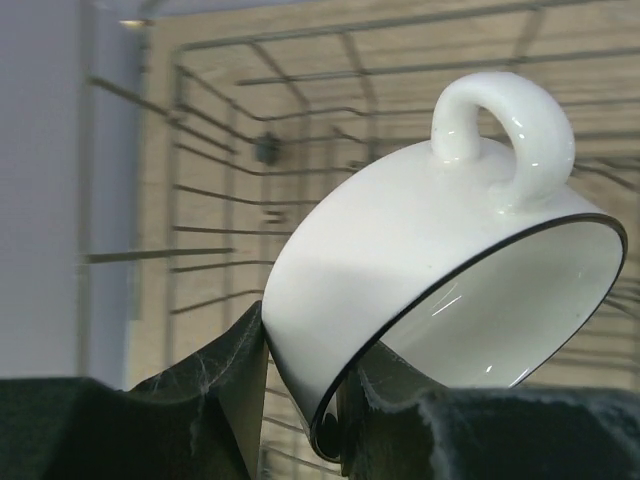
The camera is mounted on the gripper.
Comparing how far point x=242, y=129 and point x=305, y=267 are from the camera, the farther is point x=242, y=129.
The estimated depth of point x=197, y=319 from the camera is 444 millimetres.
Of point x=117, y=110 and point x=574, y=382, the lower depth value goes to point x=574, y=382.
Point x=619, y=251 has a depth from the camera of 113 millimetres.
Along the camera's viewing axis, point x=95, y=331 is 453 millimetres out.
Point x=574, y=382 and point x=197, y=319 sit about 383 millimetres from each other.
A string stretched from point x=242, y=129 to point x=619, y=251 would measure 386 millimetres.
